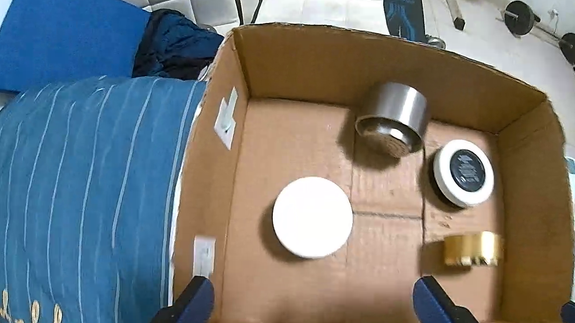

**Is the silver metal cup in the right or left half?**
right

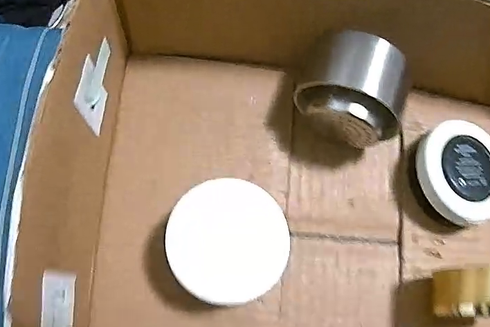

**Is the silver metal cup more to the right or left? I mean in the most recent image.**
right

